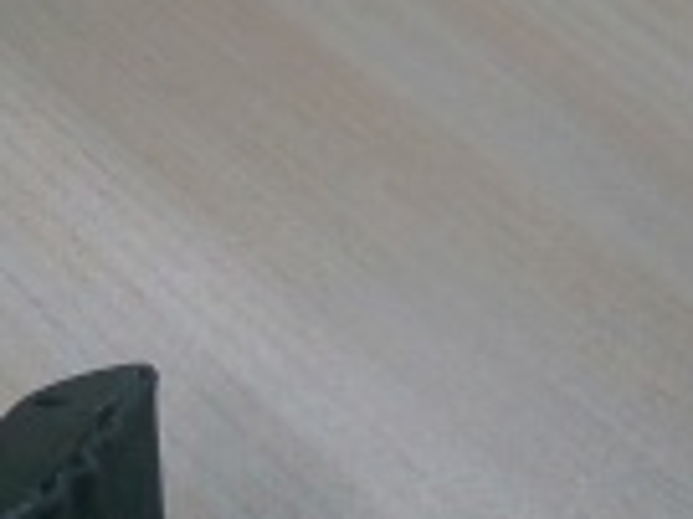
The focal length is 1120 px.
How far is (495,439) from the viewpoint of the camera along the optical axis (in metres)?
0.116

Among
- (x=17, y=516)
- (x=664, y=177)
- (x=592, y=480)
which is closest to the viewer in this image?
(x=17, y=516)

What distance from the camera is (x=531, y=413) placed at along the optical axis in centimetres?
11.7

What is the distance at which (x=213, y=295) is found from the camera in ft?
0.421

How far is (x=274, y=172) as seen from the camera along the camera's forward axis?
13.7 cm

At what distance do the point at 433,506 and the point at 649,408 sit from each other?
2.5cm

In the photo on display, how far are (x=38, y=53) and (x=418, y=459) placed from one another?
0.075 meters

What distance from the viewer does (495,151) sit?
0.137 metres

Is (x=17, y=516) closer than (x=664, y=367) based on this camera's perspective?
Yes

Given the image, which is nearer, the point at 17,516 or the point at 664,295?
the point at 17,516

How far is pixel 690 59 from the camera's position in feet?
0.468

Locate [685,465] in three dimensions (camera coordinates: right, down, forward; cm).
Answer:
(3.5, 2.1, 11.3)

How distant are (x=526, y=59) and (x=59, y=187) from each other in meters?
0.060

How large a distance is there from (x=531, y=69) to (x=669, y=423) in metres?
0.051

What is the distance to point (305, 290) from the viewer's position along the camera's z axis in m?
0.128

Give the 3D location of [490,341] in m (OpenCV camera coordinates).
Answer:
(0.016, 0.009, 0.122)

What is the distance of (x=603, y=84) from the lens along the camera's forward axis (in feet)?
0.463

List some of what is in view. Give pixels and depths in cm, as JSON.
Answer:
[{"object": "counter", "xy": [526, 172], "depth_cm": 13.5}]
